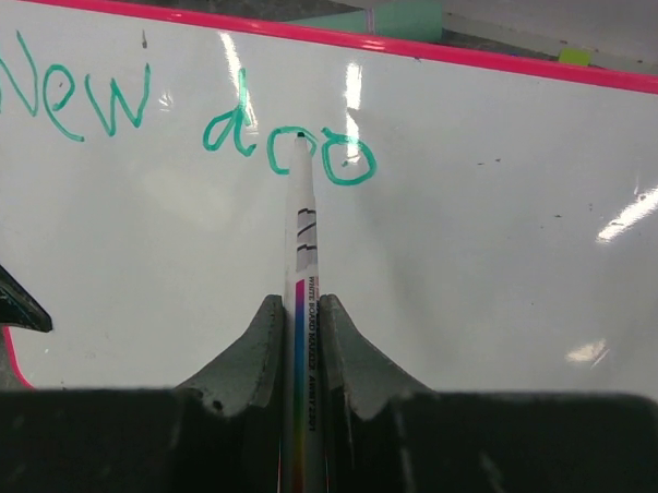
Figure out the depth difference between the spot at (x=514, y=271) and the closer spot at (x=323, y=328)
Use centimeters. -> 9.9 cm
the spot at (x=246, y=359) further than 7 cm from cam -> yes
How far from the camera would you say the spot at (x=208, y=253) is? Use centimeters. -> 26.1 cm
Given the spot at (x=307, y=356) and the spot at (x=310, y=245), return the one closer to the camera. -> the spot at (x=307, y=356)
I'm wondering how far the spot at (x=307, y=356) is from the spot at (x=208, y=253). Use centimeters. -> 16.2 cm
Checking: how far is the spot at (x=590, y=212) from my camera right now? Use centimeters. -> 19.6 cm
